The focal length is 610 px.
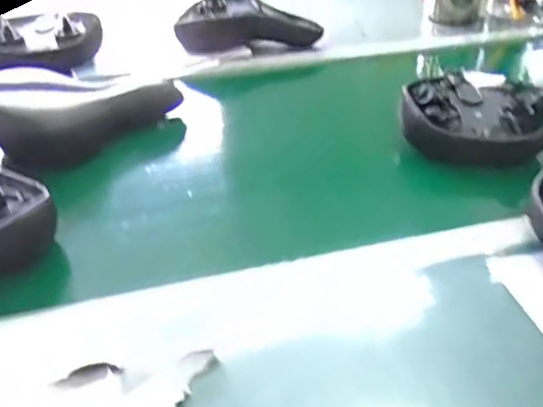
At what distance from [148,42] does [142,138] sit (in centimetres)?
65.5

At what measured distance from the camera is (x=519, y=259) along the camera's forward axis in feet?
1.900

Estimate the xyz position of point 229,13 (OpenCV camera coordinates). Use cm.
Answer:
(-7.6, -35.0, 113.6)

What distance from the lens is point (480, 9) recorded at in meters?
1.253

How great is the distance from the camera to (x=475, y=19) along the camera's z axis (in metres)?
1.206

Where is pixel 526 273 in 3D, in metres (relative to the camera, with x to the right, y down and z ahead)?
(0.237, 0.065, 0.562)

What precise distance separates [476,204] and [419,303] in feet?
1.241

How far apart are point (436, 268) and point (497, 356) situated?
9.6 centimetres

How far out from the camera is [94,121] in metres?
0.784

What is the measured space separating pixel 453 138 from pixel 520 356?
306 millimetres

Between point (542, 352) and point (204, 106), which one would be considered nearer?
point (542, 352)

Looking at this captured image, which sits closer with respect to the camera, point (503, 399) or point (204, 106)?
point (503, 399)

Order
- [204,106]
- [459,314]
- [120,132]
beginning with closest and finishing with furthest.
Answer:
[459,314] → [120,132] → [204,106]

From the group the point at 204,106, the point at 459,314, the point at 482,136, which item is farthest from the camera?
the point at 204,106

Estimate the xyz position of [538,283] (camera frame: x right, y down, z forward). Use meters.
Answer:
(0.244, 0.073, 0.550)

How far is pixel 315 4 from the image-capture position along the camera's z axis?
2023mm

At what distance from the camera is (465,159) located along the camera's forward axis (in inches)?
28.90

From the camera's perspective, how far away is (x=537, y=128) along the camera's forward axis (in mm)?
719

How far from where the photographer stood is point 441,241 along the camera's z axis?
630 millimetres

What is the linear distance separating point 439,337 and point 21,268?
1.346 feet

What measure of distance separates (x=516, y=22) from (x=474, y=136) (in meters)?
0.648

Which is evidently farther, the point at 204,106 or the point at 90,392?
the point at 204,106

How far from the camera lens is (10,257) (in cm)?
60.9
